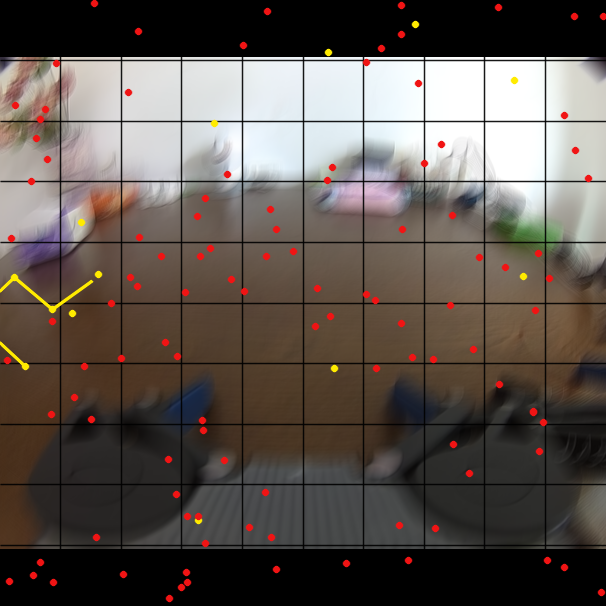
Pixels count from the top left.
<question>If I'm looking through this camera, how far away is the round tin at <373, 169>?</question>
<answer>55.4 centimeters</answer>
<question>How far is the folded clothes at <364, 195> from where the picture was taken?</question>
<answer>45.2 centimeters</answer>
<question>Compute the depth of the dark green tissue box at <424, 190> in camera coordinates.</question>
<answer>54.0 centimeters</answer>
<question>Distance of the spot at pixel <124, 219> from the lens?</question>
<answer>45.8 centimeters</answer>
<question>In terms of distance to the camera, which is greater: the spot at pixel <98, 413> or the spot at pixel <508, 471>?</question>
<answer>the spot at pixel <98, 413></answer>
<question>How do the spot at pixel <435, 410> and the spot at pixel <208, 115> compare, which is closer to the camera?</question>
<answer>the spot at pixel <435, 410></answer>
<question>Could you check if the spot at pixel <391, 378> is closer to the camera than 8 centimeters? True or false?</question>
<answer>false</answer>
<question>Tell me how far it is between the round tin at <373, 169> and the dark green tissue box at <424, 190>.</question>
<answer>12.2 centimeters</answer>
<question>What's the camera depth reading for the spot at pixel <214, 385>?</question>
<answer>16.2 centimeters</answer>
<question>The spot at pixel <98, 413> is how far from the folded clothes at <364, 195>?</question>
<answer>47.9 centimeters</answer>
